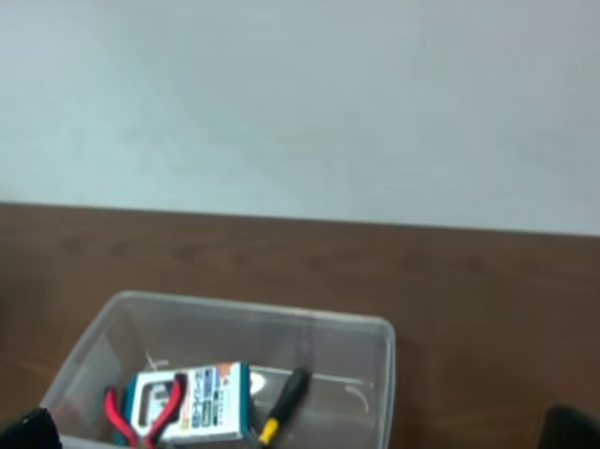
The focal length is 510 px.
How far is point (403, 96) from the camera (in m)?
0.65
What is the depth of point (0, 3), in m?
0.67
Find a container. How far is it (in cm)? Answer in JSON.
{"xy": [153, 331], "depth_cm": 60.2}
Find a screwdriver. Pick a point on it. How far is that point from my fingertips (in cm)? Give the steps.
Where the fingertips would meet: pixel (288, 448), depth ~ 9.5 cm
Screwdriver: pixel (296, 386), depth ~ 56.0 cm
Forward = object depth - fingertip depth = 56.0 - 9.5 = 46.5 cm
Right of the fingertips ~ 0.8 cm
Down from the fingertips ~ 10.3 cm
Distance = sqrt(forward**2 + right**2 + down**2) = sqrt(46.5**2 + 0.8**2 + 10.3**2) = 47.6 cm
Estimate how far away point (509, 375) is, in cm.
57.2
